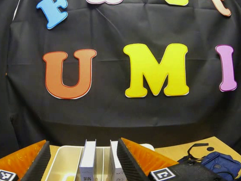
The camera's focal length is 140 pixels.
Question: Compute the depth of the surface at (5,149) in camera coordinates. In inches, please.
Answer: Somewhere near 20.8 inches.

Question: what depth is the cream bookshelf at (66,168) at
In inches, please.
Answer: I'd say 15.4 inches.

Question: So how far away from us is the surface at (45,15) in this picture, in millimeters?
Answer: 620 millimeters from the camera.

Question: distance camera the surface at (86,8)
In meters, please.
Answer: I'd say 0.618 meters.

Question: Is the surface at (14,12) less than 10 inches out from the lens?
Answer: Nope.

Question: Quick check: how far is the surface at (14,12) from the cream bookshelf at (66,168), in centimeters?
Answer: Straight line: 108.4 centimeters.

